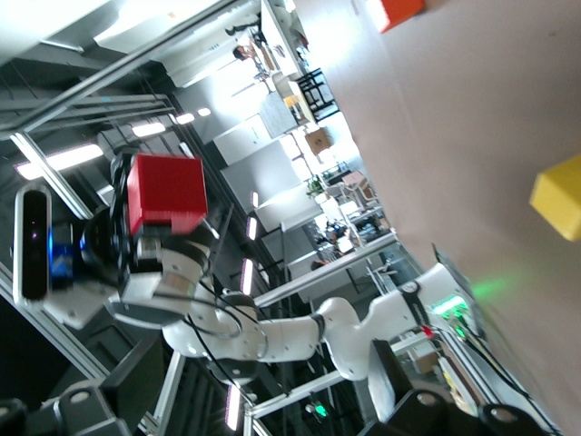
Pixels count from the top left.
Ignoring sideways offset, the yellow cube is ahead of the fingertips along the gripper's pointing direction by 0.13 meters.
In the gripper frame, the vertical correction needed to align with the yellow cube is 0.06 meters up.
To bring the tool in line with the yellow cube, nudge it right.
